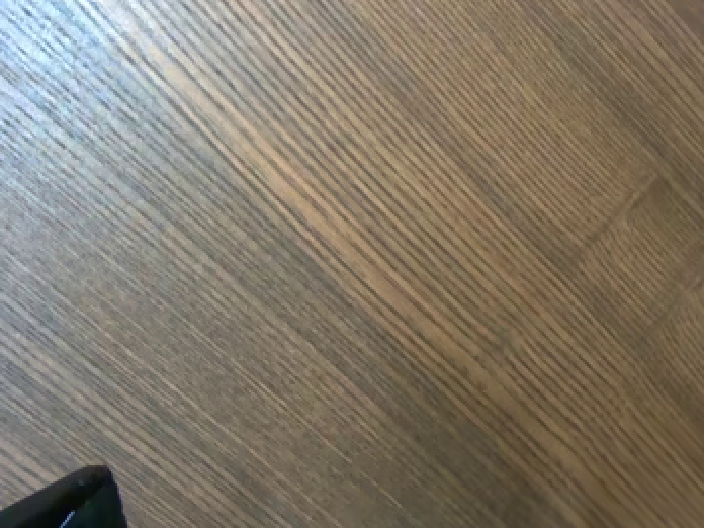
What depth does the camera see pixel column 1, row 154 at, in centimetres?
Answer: Approximately 17.6 cm
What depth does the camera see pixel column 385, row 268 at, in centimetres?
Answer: Approximately 19.0 cm
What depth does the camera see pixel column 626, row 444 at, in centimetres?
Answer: Approximately 20.0 cm
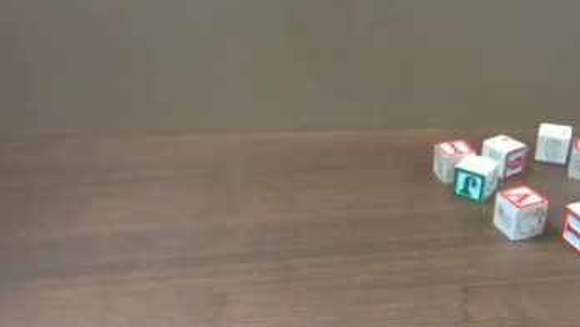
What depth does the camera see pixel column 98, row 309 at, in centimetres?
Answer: Approximately 38.4 cm
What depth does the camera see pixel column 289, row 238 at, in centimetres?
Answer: Approximately 43.8 cm
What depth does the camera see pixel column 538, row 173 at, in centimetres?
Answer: Approximately 50.1 cm
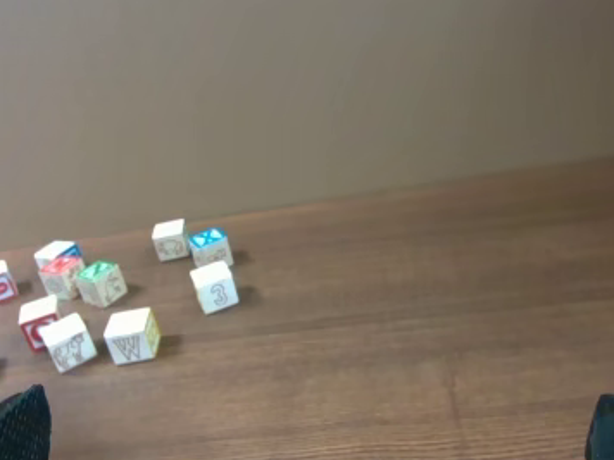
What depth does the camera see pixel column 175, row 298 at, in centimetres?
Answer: Approximately 50.1 cm
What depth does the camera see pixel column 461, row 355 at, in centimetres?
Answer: Approximately 37.0 cm
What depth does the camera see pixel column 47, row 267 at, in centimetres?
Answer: Approximately 53.1 cm
